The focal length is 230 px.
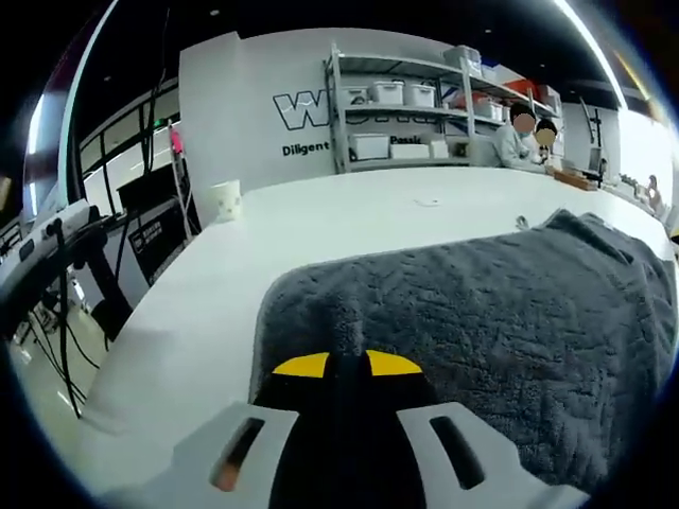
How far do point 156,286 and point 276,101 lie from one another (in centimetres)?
248.1

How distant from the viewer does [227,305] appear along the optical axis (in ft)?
0.599

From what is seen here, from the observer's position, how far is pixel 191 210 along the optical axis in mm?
2006

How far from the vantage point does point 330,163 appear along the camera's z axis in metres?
2.405

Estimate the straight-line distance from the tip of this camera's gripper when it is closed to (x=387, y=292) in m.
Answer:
0.057

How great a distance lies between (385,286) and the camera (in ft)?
0.557

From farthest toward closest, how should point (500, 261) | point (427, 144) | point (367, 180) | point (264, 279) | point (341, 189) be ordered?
point (427, 144) → point (367, 180) → point (341, 189) → point (264, 279) → point (500, 261)

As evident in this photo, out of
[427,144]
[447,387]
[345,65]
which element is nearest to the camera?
[447,387]

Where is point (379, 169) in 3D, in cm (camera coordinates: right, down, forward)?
(38.2, -90.7, 226.0)

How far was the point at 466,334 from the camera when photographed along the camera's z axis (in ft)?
0.379

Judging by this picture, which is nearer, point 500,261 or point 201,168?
point 500,261

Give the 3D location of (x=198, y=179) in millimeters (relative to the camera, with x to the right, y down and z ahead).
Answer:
(-1565, -807, 1978)

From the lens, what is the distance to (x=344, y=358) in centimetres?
10.9

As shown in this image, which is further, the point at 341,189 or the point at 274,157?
the point at 274,157

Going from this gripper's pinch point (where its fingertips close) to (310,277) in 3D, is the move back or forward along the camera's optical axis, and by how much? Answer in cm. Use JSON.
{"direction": "forward", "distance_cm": 6.7}

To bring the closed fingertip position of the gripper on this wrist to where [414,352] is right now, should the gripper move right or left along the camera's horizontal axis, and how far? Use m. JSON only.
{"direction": "right", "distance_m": 0.042}

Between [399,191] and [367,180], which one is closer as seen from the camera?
[399,191]

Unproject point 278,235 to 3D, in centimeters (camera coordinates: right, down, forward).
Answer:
(-9.6, -2.7, 32.4)

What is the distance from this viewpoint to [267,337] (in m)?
0.132

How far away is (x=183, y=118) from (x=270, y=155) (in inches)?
45.57

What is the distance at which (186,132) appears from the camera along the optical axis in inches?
67.25

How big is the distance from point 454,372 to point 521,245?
0.636 feet

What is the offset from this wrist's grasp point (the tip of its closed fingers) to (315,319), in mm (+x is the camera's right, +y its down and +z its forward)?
(-16, -7, 20)

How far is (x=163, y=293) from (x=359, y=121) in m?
2.606

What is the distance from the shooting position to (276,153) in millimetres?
2216

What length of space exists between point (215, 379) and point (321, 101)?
2.656 m

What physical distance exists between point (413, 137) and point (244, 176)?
6.771ft
